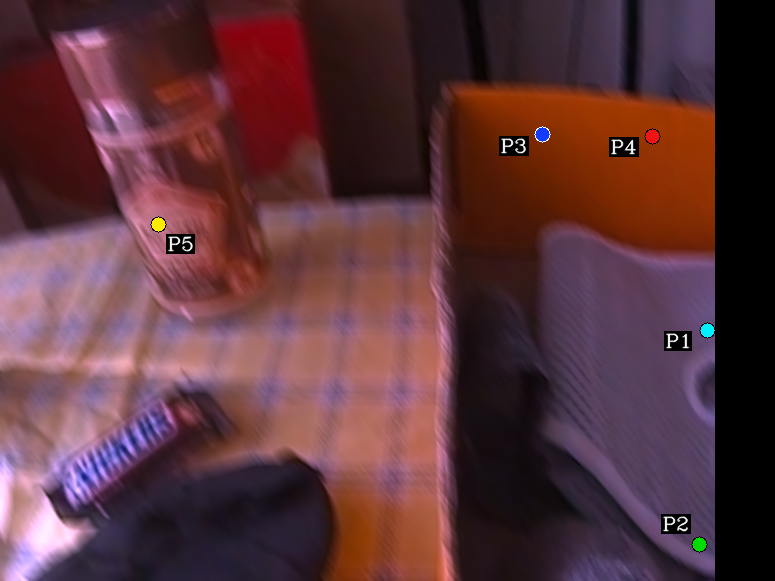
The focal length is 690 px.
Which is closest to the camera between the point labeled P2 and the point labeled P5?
the point labeled P2
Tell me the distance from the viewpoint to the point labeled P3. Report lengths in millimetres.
332 millimetres
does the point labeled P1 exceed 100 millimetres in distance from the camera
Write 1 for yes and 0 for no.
1
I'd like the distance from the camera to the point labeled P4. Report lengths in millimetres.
326 millimetres
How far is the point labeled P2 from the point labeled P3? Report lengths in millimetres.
203 millimetres
